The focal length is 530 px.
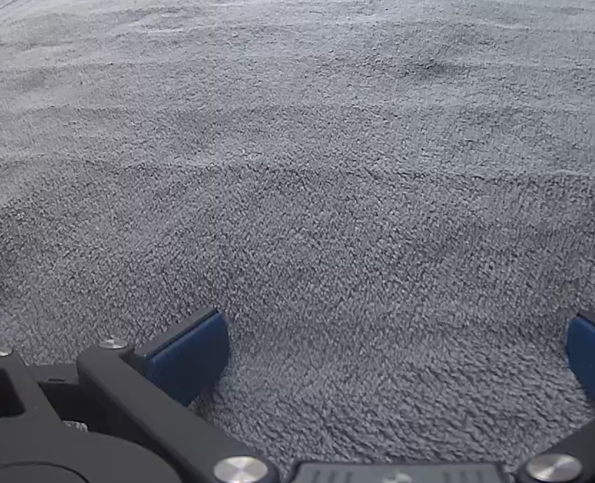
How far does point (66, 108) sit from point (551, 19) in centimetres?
33.6

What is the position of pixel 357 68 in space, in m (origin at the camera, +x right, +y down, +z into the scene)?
(0.032, -0.096, 0.282)

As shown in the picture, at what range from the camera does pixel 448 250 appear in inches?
6.39

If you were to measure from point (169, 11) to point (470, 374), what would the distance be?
0.39m

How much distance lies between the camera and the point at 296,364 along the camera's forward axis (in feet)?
0.45

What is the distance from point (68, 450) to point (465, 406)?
0.307 ft

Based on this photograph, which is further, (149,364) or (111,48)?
(111,48)

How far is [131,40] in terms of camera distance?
358 mm

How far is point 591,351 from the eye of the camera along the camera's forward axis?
0.367 ft

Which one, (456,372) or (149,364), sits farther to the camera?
(456,372)

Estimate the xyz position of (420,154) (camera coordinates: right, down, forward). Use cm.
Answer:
(4.9, -3.5, 20.7)

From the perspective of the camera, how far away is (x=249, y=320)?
0.15m

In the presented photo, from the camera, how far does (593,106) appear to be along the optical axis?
23.6 cm

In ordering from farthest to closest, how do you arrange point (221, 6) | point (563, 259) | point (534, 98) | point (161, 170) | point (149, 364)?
point (221, 6) → point (534, 98) → point (161, 170) → point (563, 259) → point (149, 364)

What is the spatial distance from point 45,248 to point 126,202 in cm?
3.7

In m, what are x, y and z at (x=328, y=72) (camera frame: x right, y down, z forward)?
(0.015, -0.092, 0.280)

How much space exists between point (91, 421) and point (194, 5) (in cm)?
39.7

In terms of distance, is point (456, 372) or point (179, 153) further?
point (179, 153)

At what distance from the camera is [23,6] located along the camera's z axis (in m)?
0.49

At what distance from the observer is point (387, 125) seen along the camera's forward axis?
228mm

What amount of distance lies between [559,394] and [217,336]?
0.09 meters

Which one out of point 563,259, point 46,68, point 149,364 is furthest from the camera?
point 46,68

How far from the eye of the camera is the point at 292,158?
0.696 feet
